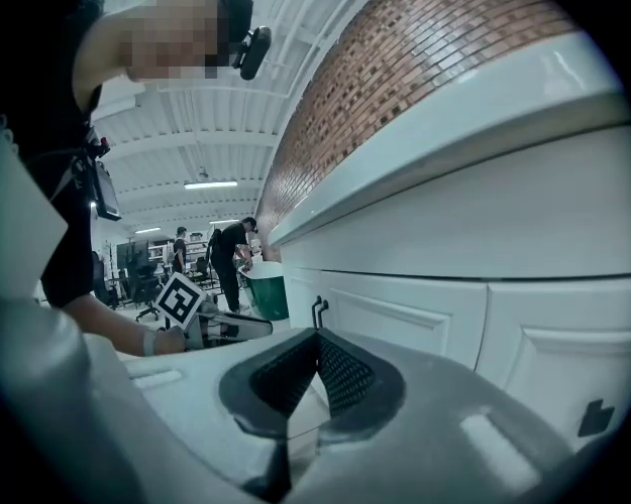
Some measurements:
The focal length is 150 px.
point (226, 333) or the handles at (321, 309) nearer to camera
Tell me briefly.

The nearer one is point (226, 333).

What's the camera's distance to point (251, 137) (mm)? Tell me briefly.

The depth is 2138 mm.

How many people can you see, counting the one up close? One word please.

Three

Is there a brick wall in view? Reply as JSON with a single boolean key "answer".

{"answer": true}

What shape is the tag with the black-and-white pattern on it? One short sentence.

The tag is square.

